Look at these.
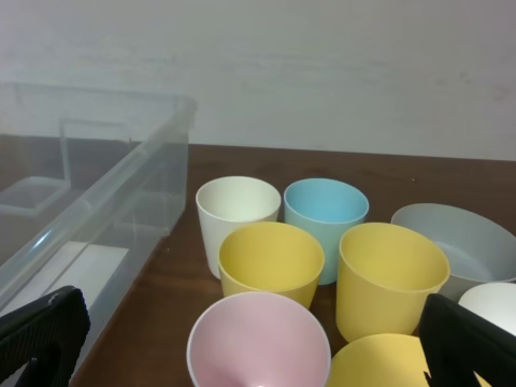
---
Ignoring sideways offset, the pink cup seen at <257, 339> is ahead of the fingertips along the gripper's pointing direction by 10 centimetres.
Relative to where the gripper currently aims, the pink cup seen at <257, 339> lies 1 centimetre right and 11 centimetres down.
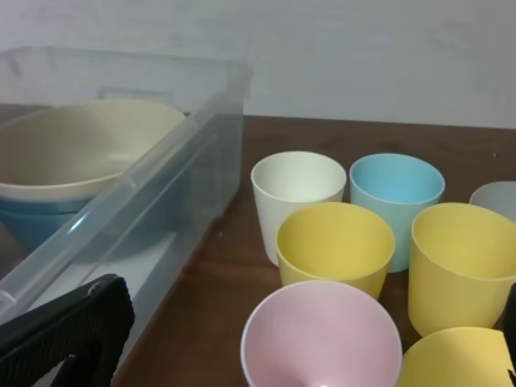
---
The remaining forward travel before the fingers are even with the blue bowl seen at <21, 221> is 16 centimetres.
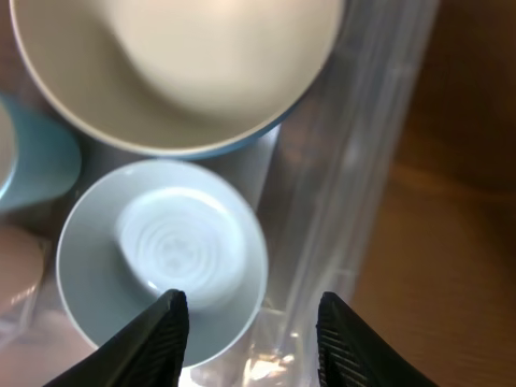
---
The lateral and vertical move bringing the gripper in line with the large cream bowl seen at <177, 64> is 5 centimetres left and 5 centimetres up.
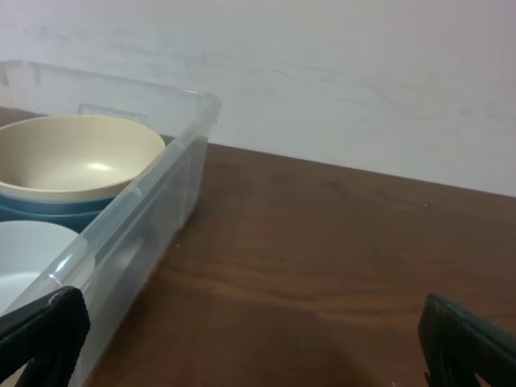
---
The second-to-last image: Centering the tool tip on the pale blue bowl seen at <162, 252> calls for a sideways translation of 6 centimetres left.
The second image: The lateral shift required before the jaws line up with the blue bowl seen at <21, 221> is 21 centimetres left.
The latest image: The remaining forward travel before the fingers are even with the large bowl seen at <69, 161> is 30 centimetres.
